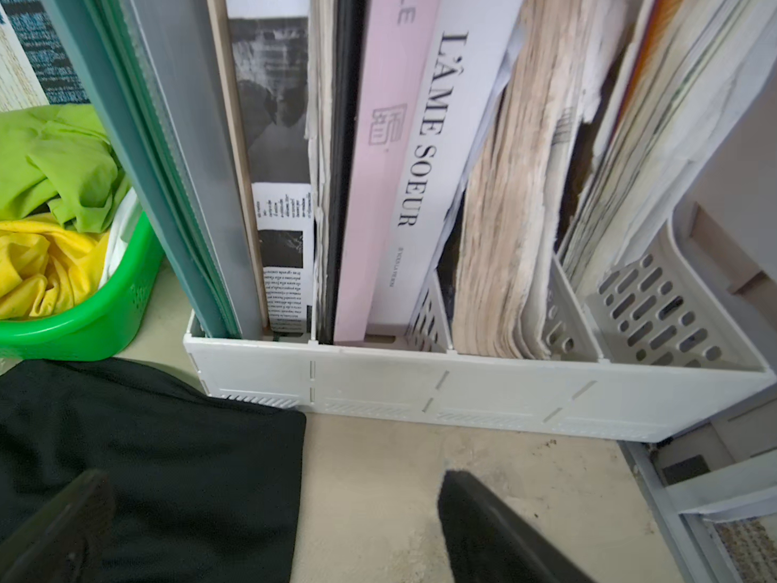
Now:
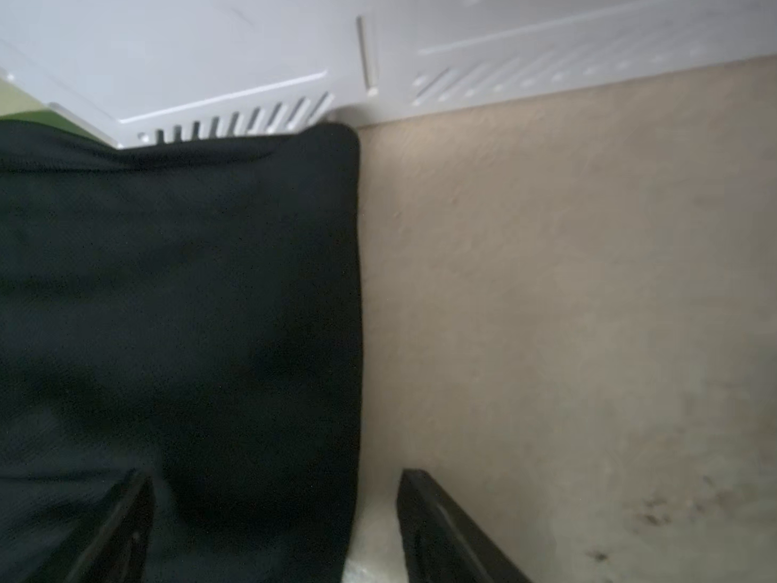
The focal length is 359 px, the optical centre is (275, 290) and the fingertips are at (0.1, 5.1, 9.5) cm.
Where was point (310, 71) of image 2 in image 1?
[293, 393]
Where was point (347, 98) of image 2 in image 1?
[303, 402]
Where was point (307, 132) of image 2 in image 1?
[287, 410]
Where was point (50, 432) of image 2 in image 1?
[134, 532]
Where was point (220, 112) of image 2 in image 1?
[256, 395]
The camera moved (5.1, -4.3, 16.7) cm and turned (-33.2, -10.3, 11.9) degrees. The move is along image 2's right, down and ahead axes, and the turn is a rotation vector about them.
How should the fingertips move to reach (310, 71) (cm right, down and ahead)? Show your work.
Match in image 1: (293, 393)
Lens distortion: small, but non-square pixels can throw off triangulation
Estimated depth ≈ 8.5 cm
Right of the camera ≈ 0.8 cm
Down from the camera ≈ -4.8 cm
Offset = (right, down, depth) - fingertips = (0.8, -4.8, 8.5) - (0.1, 5.1, 9.5) = (0.7, -9.9, -1.0) cm
Between the fingers? no
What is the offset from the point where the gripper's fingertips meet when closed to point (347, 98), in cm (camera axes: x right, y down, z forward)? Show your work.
Match in image 1: (303, 402)
Lens distortion: small, but non-square pixels can throw off triangulation
Estimated depth ≈ 9.5 cm
Right of the camera ≈ 1.9 cm
Down from the camera ≈ -4.7 cm
Offset = (right, down, depth) - fingertips = (1.9, -4.7, 9.5) - (0.1, 5.1, 9.5) = (1.8, -9.8, 0.0) cm
Between the fingers? no
